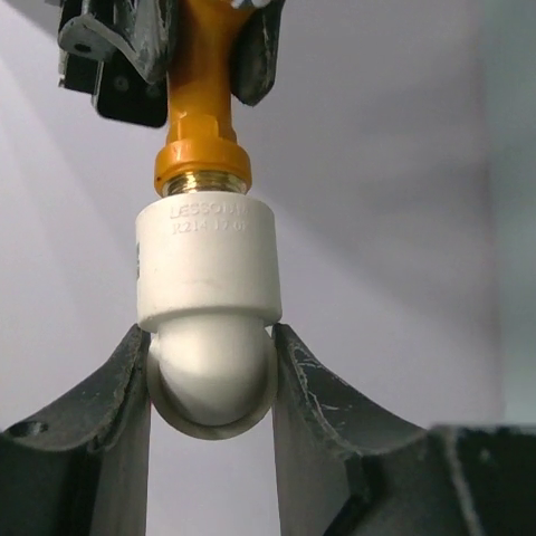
[request] If you measured the white elbow fitting seen at <207, 251> with a tape, what would you get along its longest side?
[reply] 6.0 cm
[request] I need the width of the white elbow fitting seen at <207, 251>.
[reply] 3.6 cm
[request] Tell me how far into the scene the small orange plastic tap seen at <200, 150> sits, measured from the camera.
[reply] 13.1 cm
